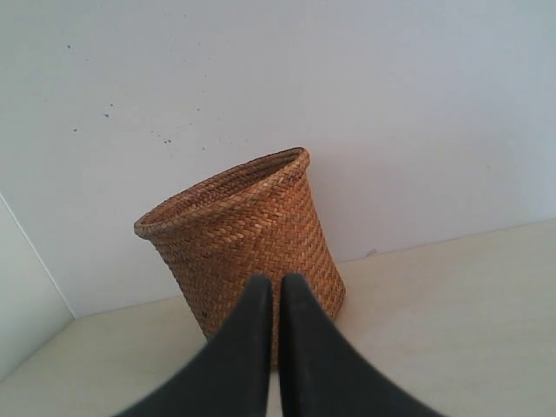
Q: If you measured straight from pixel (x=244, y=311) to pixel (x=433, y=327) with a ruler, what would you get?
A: roughly 491 mm
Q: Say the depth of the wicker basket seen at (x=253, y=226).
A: Around 505 mm.
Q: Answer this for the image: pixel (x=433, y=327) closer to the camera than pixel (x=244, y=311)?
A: no
